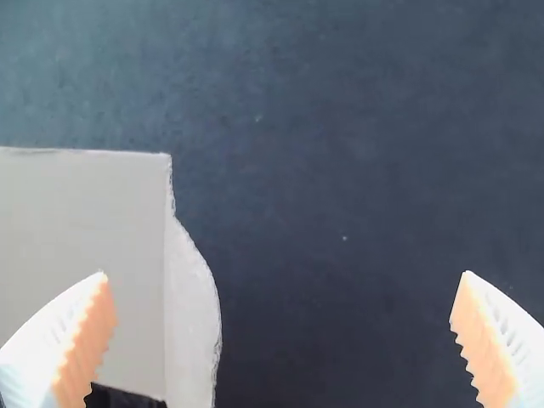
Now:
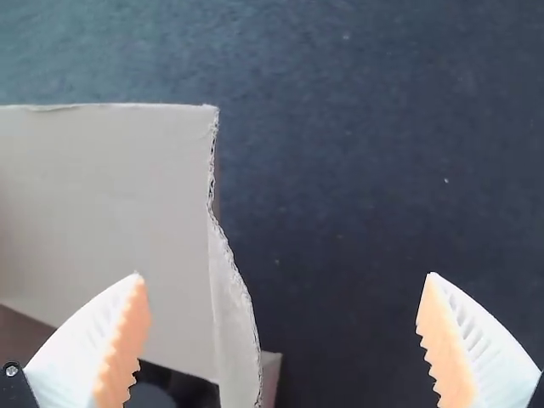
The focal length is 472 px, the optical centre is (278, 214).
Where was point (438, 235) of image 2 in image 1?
[339, 284]
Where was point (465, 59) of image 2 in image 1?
[361, 134]
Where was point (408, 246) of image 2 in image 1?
[313, 295]
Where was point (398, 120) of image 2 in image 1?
[300, 189]
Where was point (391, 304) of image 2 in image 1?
[301, 345]
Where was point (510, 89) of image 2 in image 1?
[402, 158]
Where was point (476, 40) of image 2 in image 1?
[372, 117]
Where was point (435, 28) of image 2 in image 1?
[335, 109]
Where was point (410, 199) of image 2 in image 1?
[312, 255]
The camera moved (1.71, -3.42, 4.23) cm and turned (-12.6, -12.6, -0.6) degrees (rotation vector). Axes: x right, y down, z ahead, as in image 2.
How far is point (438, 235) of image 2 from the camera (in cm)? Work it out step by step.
Match in image 1: (339, 284)
Lens distortion: too large to triangulate
Depth ≈ 28.1 cm
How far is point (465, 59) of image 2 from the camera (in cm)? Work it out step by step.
Match in image 1: (361, 134)
Lens distortion: too large to triangulate
Depth ≈ 29.3 cm
